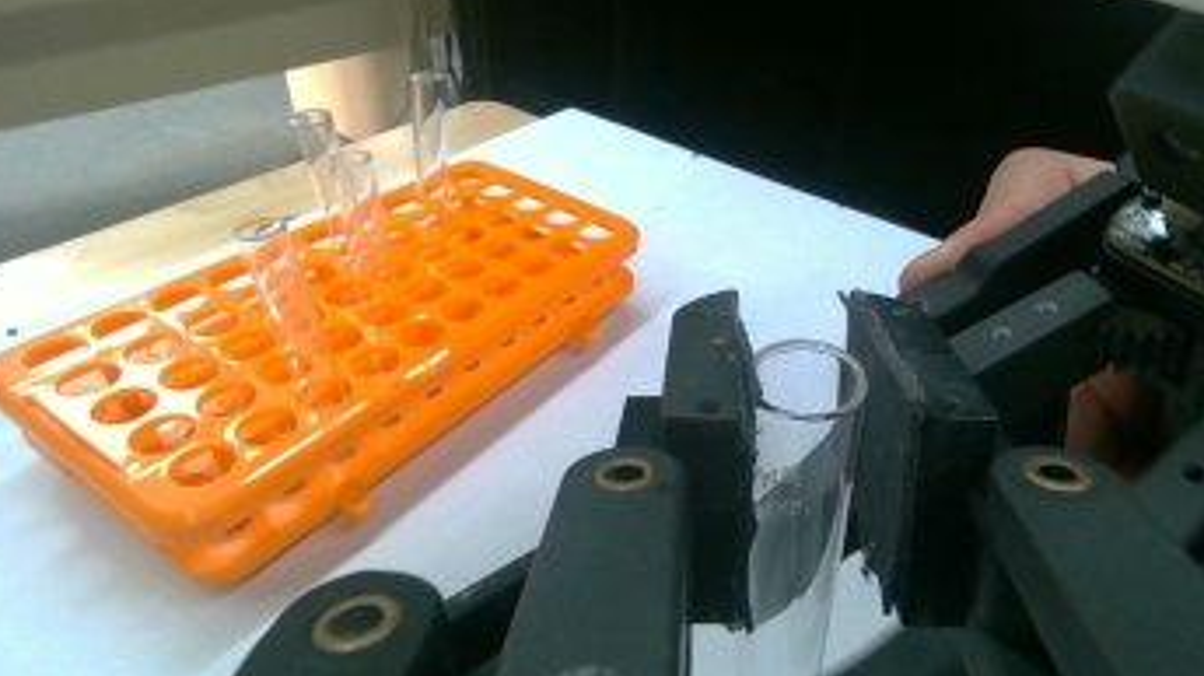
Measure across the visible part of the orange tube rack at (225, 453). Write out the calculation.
Physical size ≈ 23.2 cm
Edge pixels: (78, 482), (631, 252)
Size in pixels = √((631 - 78)² + (482 - 252)²) = 599 px
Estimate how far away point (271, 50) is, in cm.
150.5
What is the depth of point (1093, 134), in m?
0.946
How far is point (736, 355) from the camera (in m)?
0.087
